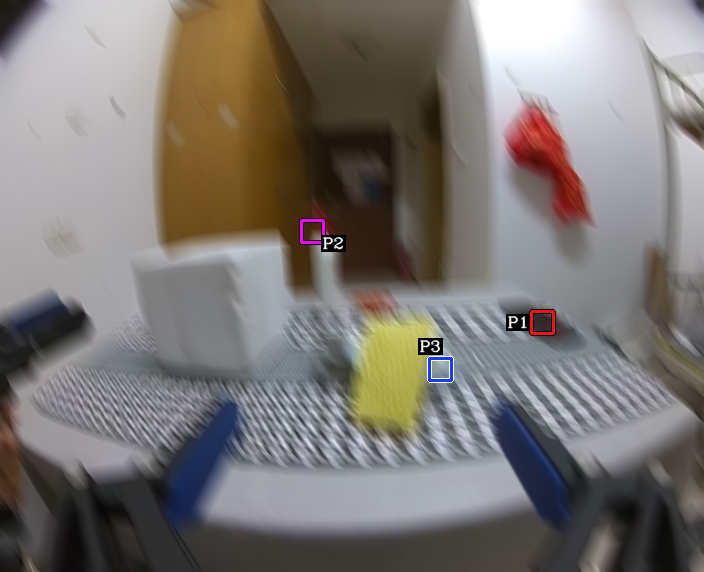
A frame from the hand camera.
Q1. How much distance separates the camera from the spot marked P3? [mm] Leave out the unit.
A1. 316

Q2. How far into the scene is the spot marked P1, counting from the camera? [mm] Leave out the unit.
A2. 453

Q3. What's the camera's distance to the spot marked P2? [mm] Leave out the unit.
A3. 3595

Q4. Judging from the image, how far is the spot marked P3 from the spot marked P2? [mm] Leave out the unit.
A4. 3412

